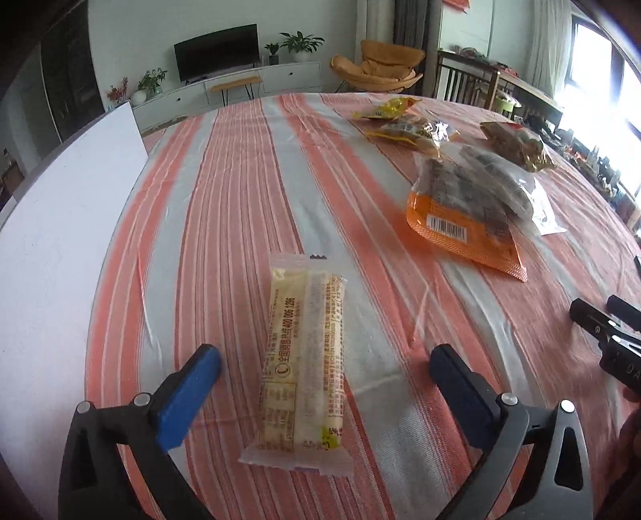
Question: Determine whether the pale yellow snack packet at (305, 360) is located at a distance greater than 15 cm from the camera.
(A) No
(B) Yes
Answer: A

Question: Determine whether pixel (139, 123) is located at a distance greater than 380 cm from the camera.
(A) No
(B) Yes
Answer: A

Question: Determine whether pixel (211, 89) is located at a distance greater than 300 cm from the camera.
(A) No
(B) Yes
Answer: A

Question: Determine whether pixel (197, 282) is located at a distance greater than 30 cm from the camera.
(A) Yes
(B) No
Answer: B

Question: Determine whether pixel (206, 375) is located at a distance greater than 20 cm from the camera.
(A) No
(B) Yes
Answer: A

Question: Determine whether pixel (300, 459) is located at a distance greater than 4 cm from the camera.
(A) No
(B) Yes
Answer: B

Question: what's the real distance pixel (211, 89) to the pale yellow snack packet at (305, 360)
(A) 566 cm
(B) 265 cm
(C) 124 cm
(D) 1210 cm
Answer: B

Question: Work out how far pixel (265, 407) is from the camera's viewpoint.
(A) 8 cm
(B) 20 cm
(C) 6 cm
(D) 13 cm
Answer: A

